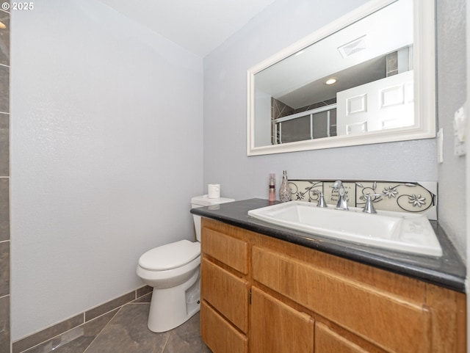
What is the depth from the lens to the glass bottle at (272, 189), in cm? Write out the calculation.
Edge pixels: (272, 173), (272, 202)
True span parallel to the image plane ≈ 21.8 cm
Span in pixels = 202 - 173 = 29 px
Focal length ≈ 180 px
Depth = focal length × true span / span in pixels = 180 × 21.8 / 29 = 135.3 cm
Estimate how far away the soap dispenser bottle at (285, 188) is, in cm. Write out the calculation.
Edge pixels: (285, 170), (285, 202)
True span parallel to the image plane ≈ 22.0 cm
Span in pixels = 202 - 170 = 32 px
Depth = focal length × true span / span in pixels = 180 × 22.0 / 32 = 123.8 cm
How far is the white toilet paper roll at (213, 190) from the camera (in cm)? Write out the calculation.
Edge pixels: (213, 183), (213, 198)
True span parallel to the image plane ≈ 13.8 cm
Span in pixels = 198 - 183 = 15 px
Depth = focal length × true span / span in pixels = 180 × 13.8 / 15 = 165.6 cm
